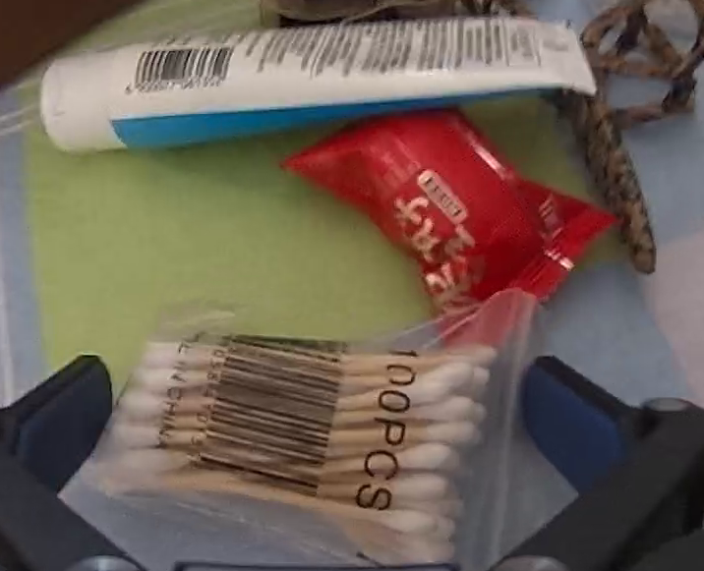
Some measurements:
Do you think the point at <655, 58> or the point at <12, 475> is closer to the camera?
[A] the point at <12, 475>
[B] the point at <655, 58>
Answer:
[A]
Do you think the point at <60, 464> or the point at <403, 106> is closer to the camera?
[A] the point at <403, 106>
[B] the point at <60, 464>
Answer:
[B]
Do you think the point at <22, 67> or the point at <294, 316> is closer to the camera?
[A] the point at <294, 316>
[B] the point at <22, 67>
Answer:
[A]
